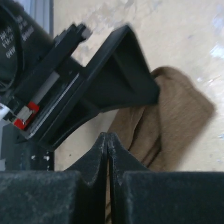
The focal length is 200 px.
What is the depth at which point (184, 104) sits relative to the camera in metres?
0.204

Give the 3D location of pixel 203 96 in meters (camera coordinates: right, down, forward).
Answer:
(0.092, -0.016, 0.204)

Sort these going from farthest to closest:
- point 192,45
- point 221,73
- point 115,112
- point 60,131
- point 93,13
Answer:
point 93,13
point 115,112
point 192,45
point 221,73
point 60,131

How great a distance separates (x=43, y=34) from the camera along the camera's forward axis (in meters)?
0.155

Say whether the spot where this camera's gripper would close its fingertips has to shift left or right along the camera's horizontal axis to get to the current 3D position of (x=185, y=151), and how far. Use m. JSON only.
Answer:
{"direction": "right", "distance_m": 0.076}

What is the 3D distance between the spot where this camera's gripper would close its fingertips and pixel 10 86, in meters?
0.081

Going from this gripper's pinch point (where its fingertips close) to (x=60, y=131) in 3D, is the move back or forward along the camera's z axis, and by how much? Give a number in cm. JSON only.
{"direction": "back", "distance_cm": 2.3}

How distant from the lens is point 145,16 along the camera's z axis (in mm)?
279

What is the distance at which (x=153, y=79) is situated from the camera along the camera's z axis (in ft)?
0.590

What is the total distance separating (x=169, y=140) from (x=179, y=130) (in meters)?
0.014

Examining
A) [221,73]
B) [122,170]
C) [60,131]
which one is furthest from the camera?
[221,73]

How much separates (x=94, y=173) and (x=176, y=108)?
152 mm

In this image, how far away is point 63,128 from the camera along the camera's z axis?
5.01 inches

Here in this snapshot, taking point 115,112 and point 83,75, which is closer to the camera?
point 83,75

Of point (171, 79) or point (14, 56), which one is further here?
point (171, 79)

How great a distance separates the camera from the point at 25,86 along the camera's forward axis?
0.454 feet

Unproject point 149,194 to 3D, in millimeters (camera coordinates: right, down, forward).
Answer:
(6, 13, 31)

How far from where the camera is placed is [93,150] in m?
0.105

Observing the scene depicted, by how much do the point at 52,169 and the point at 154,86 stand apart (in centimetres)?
20.2

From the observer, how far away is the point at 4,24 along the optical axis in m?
0.137

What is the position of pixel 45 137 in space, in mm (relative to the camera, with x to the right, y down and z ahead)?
(-38, 15, 117)

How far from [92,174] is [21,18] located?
0.127 metres

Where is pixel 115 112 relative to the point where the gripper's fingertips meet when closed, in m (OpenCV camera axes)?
(0.007, -0.017, 0.114)

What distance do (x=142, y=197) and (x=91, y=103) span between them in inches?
4.34

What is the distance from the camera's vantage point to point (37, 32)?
0.496 feet

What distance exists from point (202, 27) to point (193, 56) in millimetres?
36

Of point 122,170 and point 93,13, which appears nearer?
point 122,170
